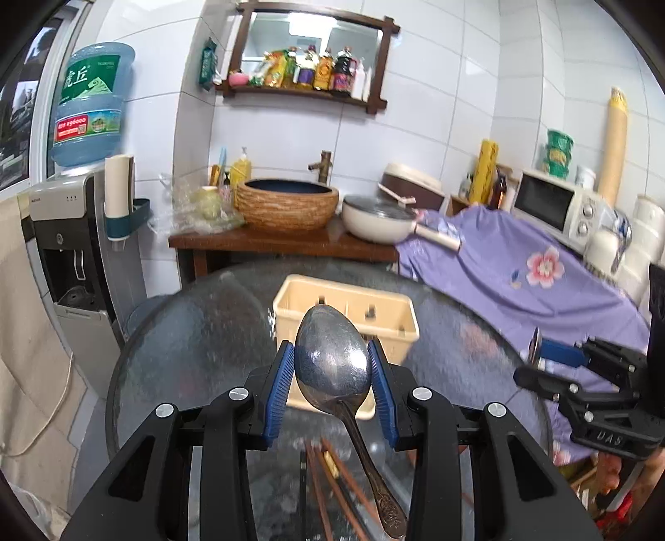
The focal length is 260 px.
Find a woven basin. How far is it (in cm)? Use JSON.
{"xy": [269, 203], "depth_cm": 75.3}
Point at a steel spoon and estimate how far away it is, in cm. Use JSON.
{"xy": [333, 365], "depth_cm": 10.6}
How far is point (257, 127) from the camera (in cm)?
96.6
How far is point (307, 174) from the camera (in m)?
1.12
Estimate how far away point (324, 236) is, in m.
0.88
